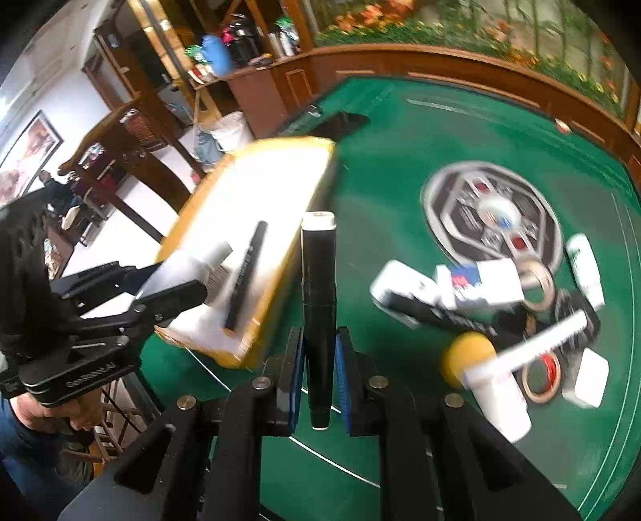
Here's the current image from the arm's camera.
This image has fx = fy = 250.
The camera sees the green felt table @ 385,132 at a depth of 355mm.
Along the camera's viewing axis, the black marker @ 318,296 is 98mm out.
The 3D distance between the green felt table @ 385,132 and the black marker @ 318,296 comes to 368mm.
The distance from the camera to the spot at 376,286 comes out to 209mm.
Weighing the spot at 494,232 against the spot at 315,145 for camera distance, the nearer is the spot at 494,232.
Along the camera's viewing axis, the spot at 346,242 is 266mm out.
